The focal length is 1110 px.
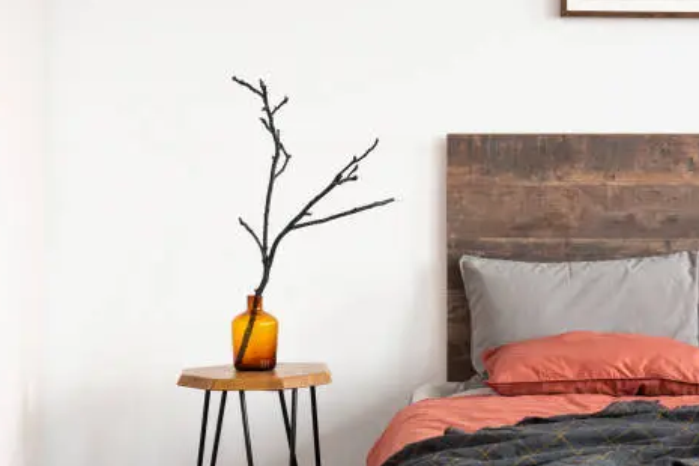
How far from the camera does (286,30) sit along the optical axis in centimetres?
369

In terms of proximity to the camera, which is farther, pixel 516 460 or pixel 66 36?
pixel 66 36

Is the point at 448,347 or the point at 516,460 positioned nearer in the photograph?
the point at 516,460

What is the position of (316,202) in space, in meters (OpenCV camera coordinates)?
(-0.11, -0.10, 3.62)

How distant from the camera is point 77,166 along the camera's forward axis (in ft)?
12.1

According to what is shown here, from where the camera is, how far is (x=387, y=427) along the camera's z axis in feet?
10.9

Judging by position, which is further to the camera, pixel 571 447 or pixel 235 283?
pixel 235 283

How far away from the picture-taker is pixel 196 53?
368 centimetres

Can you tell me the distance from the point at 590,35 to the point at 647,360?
3.86 feet

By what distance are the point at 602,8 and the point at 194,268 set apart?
160 centimetres

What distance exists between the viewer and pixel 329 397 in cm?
368

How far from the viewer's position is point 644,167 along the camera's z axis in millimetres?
3638

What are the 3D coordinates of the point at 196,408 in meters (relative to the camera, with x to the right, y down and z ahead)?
(-0.51, 0.58, 3.67)

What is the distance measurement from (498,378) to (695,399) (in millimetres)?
528

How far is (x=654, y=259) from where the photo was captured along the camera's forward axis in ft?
11.5

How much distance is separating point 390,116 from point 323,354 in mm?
818

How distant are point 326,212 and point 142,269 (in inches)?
25.2

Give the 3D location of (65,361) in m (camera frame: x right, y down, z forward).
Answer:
(-0.94, 0.43, 3.67)

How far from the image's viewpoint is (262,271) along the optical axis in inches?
145

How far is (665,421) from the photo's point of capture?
247 cm

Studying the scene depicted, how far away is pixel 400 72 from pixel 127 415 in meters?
1.45
